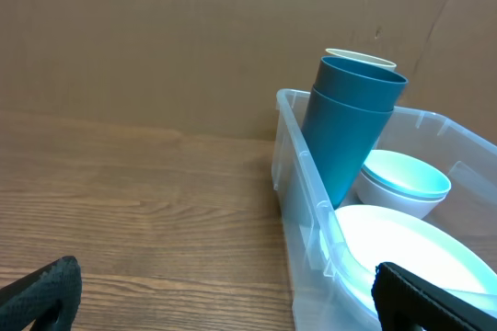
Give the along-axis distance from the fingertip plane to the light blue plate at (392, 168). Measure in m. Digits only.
0.312
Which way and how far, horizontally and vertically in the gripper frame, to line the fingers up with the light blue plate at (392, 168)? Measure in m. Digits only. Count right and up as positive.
[0.234, -0.119]
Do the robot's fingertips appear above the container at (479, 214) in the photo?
no
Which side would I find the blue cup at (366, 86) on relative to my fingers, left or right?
right
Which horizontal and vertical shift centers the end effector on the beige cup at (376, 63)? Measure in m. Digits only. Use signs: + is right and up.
[0.170, 0.028]
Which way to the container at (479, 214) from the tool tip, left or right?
right
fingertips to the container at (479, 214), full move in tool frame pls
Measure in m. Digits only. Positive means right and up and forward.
[0.331, -0.158, 0.254]
